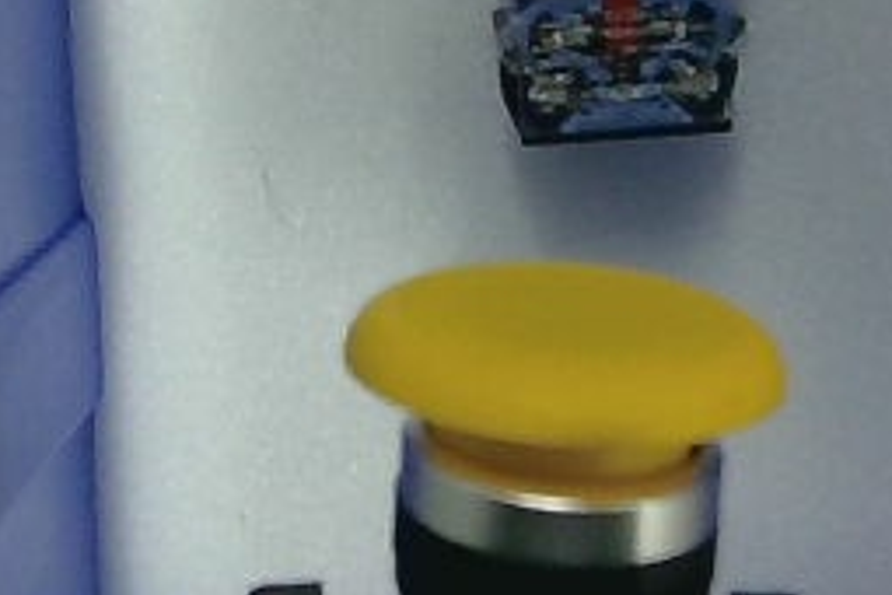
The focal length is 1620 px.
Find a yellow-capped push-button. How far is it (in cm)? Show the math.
Pixel: (557, 372)
Edge pixels: (358, 374), (785, 374)
Span in the image = 785 - 358 = 427 px
Actual span ≈ 3.8 cm
Distance from the camera = focal length × actual span / span in the image = 1620 × 3.8 / 427 = 14.4 cm
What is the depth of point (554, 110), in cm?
24.4
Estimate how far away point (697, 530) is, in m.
0.139
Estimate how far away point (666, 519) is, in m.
0.136
